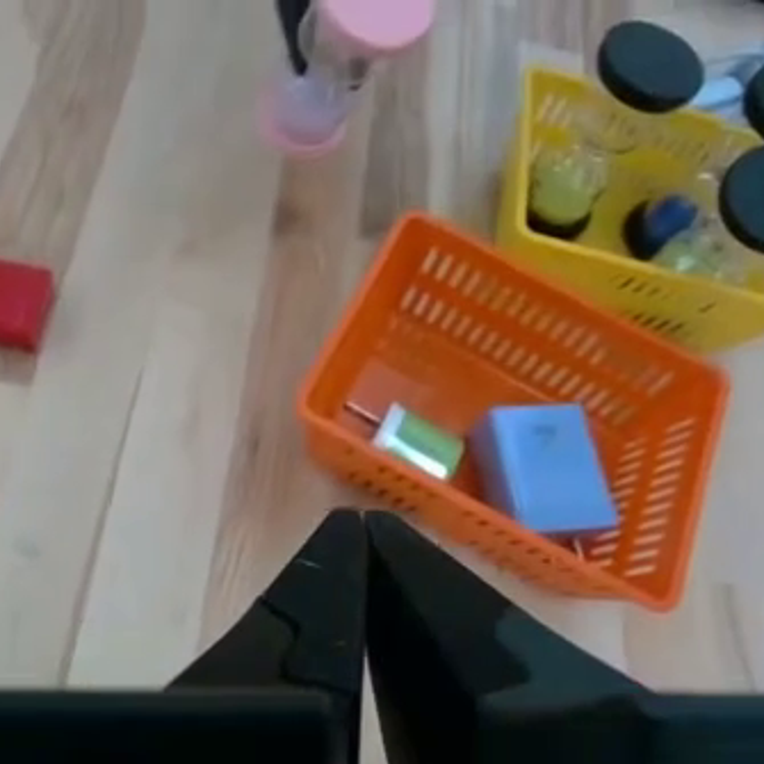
1. Assess: does a 10 cm forward motion of the gripper leave the fingertips short of the light-blue plug block near (532, 445)? Yes or no?
Yes
2. If the gripper wants to steer clear of the light-blue plug block near (532, 445), which way should it move laterally?
Left
3. In the camera view, which horizontal direction from the orange basket near (461, 340) is the gripper in?
Left
